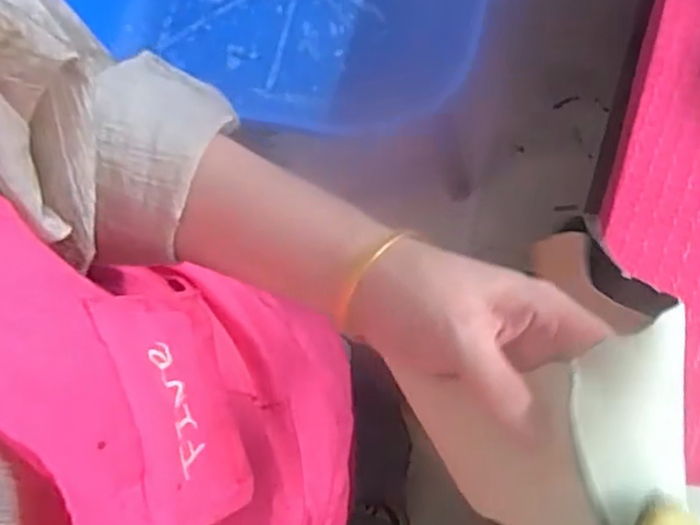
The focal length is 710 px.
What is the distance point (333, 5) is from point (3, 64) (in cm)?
75.9

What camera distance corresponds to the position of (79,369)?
0.280 meters

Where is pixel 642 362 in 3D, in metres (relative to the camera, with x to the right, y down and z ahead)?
(0.102, 0.035, 0.230)

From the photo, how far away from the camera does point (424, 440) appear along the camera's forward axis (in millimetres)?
1253

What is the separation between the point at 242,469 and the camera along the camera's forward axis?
0.340m

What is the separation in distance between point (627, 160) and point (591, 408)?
0.392 metres

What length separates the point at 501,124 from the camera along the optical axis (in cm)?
145.8

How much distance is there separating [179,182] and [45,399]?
0.103 m

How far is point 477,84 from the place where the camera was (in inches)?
59.07

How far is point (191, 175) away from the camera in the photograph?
31.8 cm

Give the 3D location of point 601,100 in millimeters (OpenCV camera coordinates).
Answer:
(513, -328, 1399)

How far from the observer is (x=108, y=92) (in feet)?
1.093

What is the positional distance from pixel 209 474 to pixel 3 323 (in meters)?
0.113

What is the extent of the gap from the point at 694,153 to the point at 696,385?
0.197m

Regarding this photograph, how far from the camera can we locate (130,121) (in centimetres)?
32.6

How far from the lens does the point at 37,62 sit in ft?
0.881

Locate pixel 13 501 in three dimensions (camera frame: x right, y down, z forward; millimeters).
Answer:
(-98, 74, 236)
